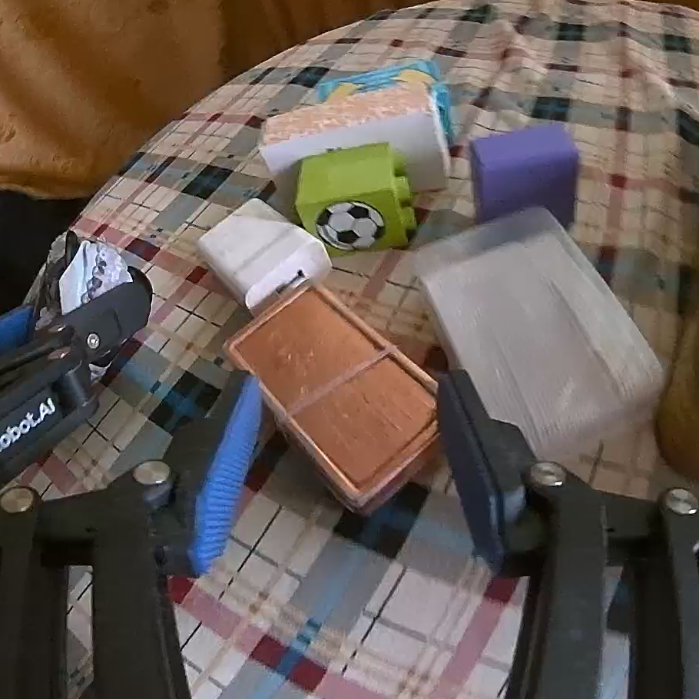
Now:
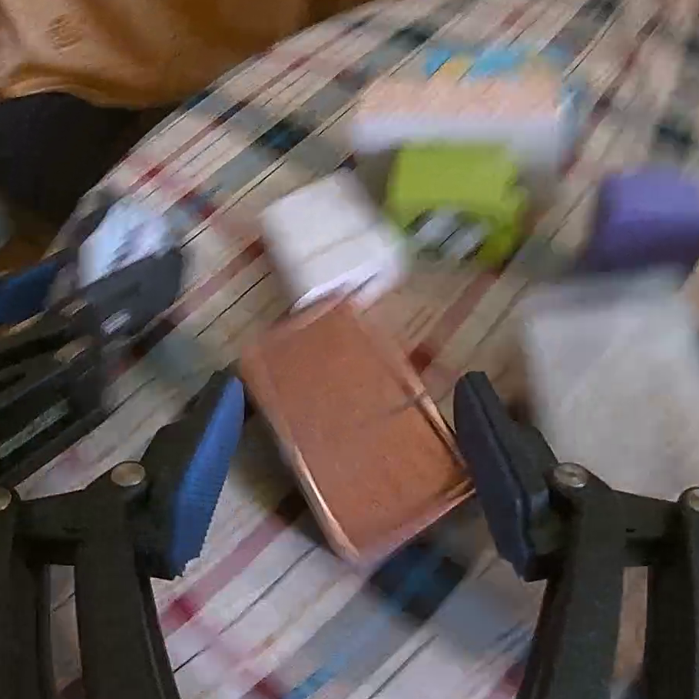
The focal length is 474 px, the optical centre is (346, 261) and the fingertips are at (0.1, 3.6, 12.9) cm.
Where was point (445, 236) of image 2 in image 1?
[350, 225]
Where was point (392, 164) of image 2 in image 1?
[297, 181]
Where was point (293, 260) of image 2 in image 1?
[231, 271]
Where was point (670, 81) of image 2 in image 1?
[545, 59]
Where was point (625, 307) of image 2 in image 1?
[511, 243]
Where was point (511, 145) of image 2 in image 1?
[395, 140]
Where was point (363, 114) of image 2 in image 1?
[266, 143]
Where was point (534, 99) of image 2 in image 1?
[409, 98]
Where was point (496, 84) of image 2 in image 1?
[377, 93]
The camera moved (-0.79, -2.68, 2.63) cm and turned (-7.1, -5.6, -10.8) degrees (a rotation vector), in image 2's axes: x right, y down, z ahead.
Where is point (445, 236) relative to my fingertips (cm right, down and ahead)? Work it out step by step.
Match in image 1: (350, 225)
Lens distortion: small
Corrected for the turn = (350, 225) rotated by (7.1, 5.6, 10.8) degrees = (409, 171)
Parallax in y = 171 - 236 = -65 px
Pixels from centre = 171 - 261 = -90 px
Depth = (focal length * move down - pixels from centre * move ahead) / parallax = (474 * (-2.68) - (-90) * 2.63) / (-65) = (-1270.32 - (-236.7)) / (-65) = -1033.62 / (-65) = 15.9 cm
Right of the camera = (x - centre x) * depth / focal length = (445 - 346) * 15.9 / 474 = 3.3 cm
Down from the camera = (y - centre y) * depth / focal length = (236 - 261) * 15.9 / 474 = -0.8 cm
Offset = (right, down, depth) - fingertips = (3.3, -0.8, 15.9) - (0.1, 3.6, 12.9) = (3.2, -4.4, 3.0) cm
Is that point where the fingertips would close? no
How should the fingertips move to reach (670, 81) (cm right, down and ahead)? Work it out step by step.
Match in image 1: (545, 59)
Lens distortion: too large to triangulate
Depth by eye: about 20.5 cm
Right of the camera: about 18.2 cm
Down from the camera: about -10.1 cm
Offset = (right, down, depth) - fingertips = (18.2, -10.1, 20.5) - (0.1, 3.6, 12.9) = (18.1, -13.7, 7.6) cm
Is that point where the fingertips would close? no
